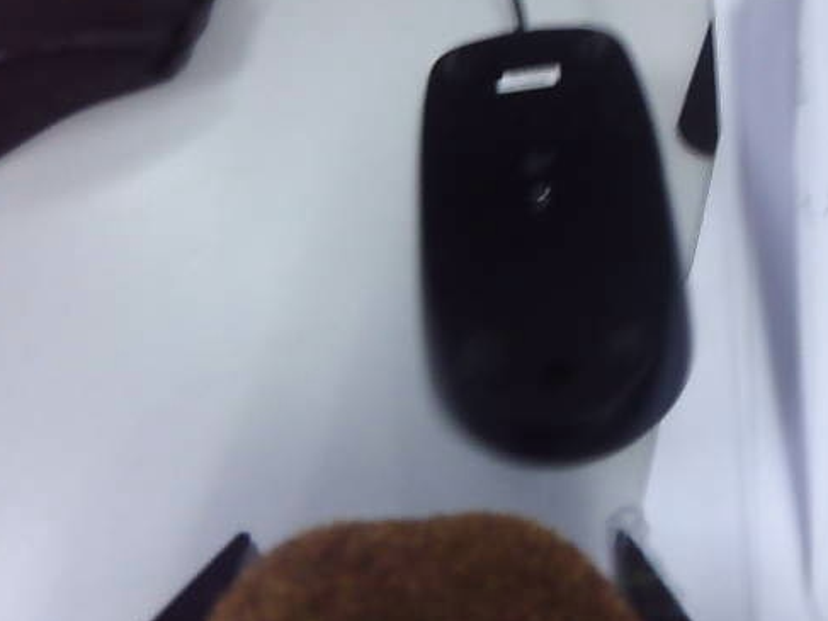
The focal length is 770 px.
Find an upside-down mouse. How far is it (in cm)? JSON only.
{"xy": [553, 240], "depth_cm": 15.5}
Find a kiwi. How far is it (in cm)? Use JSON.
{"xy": [420, 587], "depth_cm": 7.2}
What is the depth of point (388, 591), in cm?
7.1
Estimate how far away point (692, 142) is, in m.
0.203
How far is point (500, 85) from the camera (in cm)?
18.3
